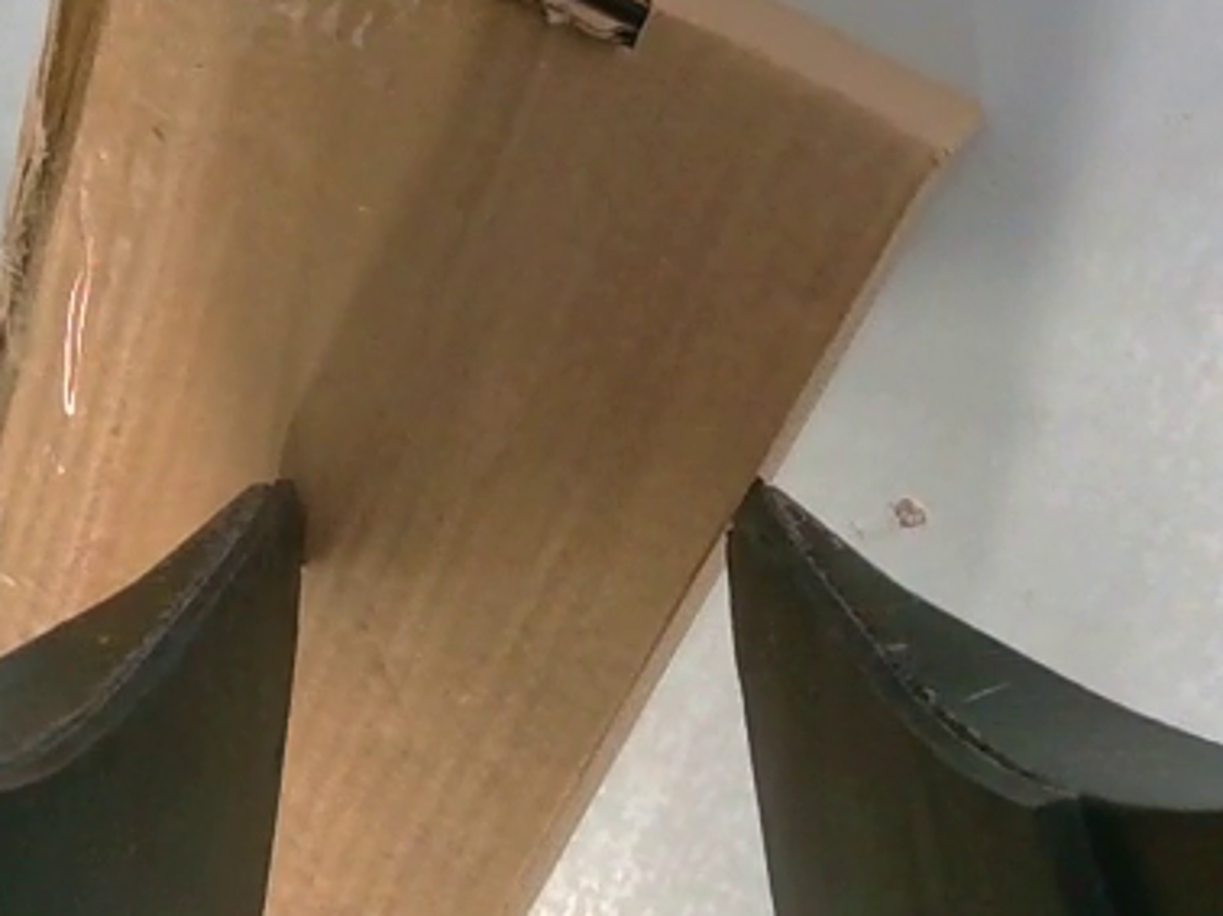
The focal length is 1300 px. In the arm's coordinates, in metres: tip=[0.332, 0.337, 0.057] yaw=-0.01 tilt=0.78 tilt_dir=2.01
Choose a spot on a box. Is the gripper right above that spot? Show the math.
Box: pixel (451, 270)
Where the gripper would land: (498, 495)
Error right in the picture ≈ -0.001 m
Error up in the picture ≈ 0.028 m
Picture right, in the arm's axes = (cos(yaw), sin(yaw)) = (cos(-0.01), sin(-0.01)) = (1.000, -0.010)
Picture up, in the arm's axes = (-sin(yaw), cos(yaw)) = (0.010, 1.000)
Move = error right * picture right + error up * picture up = -0.001 * (1.000, -0.010) + 0.028 * (0.010, 1.000) = (-0.001, 0.028) m
Goal = tip + move = (0.332, 0.337) + (-0.001, 0.028) = (0.331, 0.365) m
Distance to move = sqrt((-0.001)^2 + 0.028^2) = 0.028 m
Lined up (within 0.02 m)? 0.028 >= 0.02, so no
